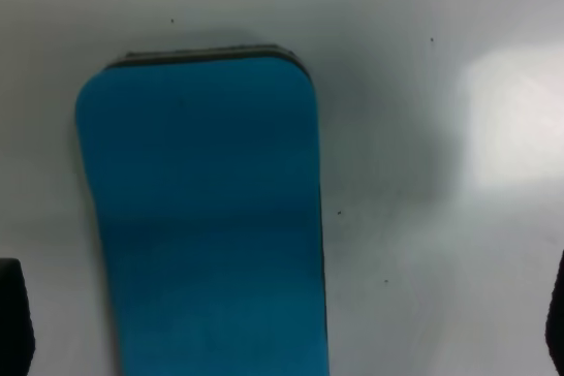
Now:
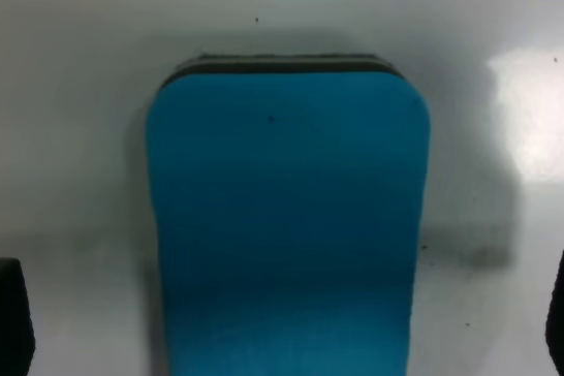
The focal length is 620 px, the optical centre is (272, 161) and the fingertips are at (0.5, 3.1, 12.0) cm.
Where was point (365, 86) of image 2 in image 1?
[263, 72]
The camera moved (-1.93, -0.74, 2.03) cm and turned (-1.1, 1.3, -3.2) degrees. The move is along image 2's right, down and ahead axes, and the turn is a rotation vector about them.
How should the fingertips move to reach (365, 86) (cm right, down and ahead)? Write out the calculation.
Same point in image 1: (263, 72)
Lens distortion: small
With the camera's turn undone = (263, 72) rotated by (1.1, -1.3, 3.2) degrees = (254, 59)
Parallax in x = 254 − 365 = -111 px
Pixels from centre = 254 − 272 = -18 px
Depth = (focal length × move right − pixels from centre × move ahead) ÷ parallax = (620 × (-1.93) − (-18) × 2.03) ÷ (-111) = (-1196.6 − (-36.54)) ÷ (-111) = -1160.06 ÷ (-111) = 10.5 cm
Right of the camera = (x − centre x) × depth ÷ focal length = (365 − 272) × 10.5 ÷ 620 = 1.6 cm
Down from the camera = (y − centre y) × depth ÷ focal length = (86 − 161) × 10.5 ÷ 620 = -1.3 cm
From the fingertips = (right, down, depth) − fingertips = (1.6, -1.3, 10.5) − (0.5, 3.1, 12.0) = (1.1, -4.4, -1.5) cm
Would the fingertips close on that exact spot? no
